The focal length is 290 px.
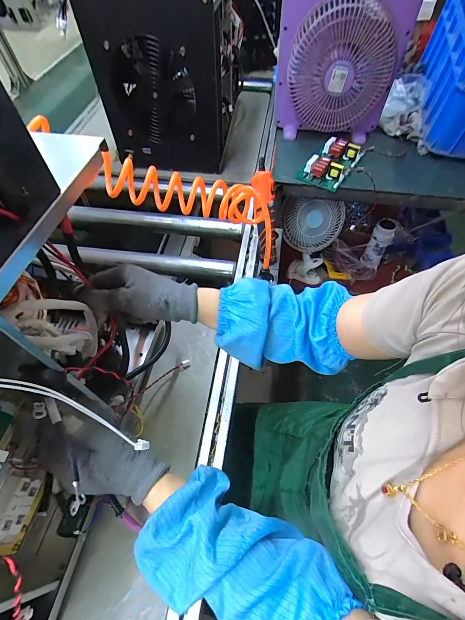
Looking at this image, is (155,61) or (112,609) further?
(155,61)

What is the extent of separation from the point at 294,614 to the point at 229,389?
0.325 m

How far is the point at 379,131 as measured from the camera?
0.929 m

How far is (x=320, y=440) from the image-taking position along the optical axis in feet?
1.510

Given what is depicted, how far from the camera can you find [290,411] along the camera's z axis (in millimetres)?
595

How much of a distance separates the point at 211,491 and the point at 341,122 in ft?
3.177

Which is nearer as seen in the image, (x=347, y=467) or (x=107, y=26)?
(x=347, y=467)

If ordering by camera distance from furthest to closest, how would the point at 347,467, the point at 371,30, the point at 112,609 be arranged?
the point at 371,30
the point at 112,609
the point at 347,467

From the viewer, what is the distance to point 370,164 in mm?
797

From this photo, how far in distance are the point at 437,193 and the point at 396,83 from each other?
0.390 meters

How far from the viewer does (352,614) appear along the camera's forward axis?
0.630ft

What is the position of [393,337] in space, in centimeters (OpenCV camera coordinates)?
(16.1, 3.2, 28.0)

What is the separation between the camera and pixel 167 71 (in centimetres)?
73.2

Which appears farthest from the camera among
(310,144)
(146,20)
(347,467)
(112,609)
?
(310,144)

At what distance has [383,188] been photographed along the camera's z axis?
0.786 metres

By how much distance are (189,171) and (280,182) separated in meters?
0.267

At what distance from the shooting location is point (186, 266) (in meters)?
0.721

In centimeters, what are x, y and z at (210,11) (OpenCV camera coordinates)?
(-3.7, -55.3, 64.4)

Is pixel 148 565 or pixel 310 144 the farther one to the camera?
pixel 310 144

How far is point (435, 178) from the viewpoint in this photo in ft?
2.668

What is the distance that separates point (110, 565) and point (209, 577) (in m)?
0.217

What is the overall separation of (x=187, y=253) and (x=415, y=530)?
3.259ft

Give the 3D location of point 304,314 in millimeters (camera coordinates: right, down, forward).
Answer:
(91, 12, 361)
